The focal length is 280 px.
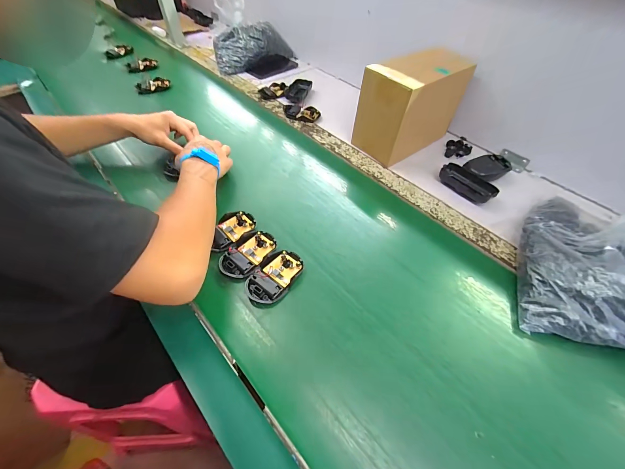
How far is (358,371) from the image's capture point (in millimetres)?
347

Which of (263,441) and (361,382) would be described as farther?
(361,382)

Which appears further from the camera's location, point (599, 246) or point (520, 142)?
point (520, 142)

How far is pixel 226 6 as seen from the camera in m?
0.819

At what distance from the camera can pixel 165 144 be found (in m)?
0.556

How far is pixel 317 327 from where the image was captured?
0.382 metres

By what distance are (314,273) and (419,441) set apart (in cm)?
23.7

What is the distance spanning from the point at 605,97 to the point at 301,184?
696 millimetres

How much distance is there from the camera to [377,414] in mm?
317

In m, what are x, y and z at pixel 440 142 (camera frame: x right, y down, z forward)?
(0.312, -0.224, 0.680)

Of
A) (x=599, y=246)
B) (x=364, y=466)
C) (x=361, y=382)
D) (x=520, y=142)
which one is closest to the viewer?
(x=364, y=466)

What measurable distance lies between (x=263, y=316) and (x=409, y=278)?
0.231 meters

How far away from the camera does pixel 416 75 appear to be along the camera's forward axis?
52.9cm

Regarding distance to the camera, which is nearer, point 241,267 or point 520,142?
point 241,267

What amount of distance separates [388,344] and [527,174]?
523mm

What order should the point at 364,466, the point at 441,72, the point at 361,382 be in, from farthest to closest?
the point at 441,72 > the point at 361,382 > the point at 364,466

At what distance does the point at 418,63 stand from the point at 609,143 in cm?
44.9

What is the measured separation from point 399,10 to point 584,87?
78.9cm

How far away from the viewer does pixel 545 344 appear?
382 millimetres

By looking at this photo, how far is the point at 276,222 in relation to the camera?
49.1 cm

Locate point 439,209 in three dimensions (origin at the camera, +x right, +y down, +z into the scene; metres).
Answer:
(0.239, -0.048, 0.528)

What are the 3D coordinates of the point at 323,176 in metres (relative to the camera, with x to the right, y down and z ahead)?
(0.021, -0.119, 0.573)

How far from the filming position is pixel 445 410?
0.319m
